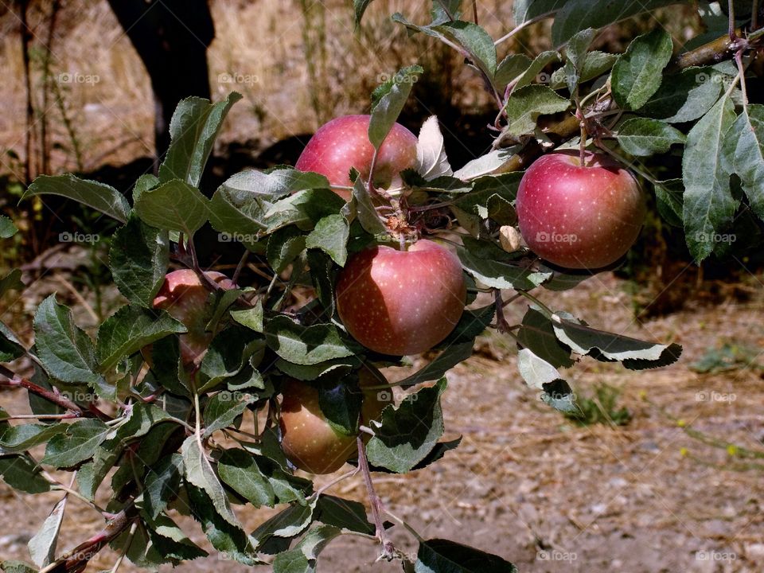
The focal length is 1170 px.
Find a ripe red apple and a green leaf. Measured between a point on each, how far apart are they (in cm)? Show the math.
Ripe red apple: pixel (579, 210), depth ≈ 67.2 cm
Green leaf: pixel (707, 181), depth ≈ 64.0 cm
Offset in the image plane ≈ 6.6 cm
Depth offset = 67.2 − 64.0 = 3.2 cm
Total distance = √(offset in the image plane² + depth offset²) = √(6.6² + 3.2²) = 7.3 cm
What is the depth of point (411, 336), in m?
0.685
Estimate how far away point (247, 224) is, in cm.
67.8
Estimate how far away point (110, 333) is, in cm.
70.1
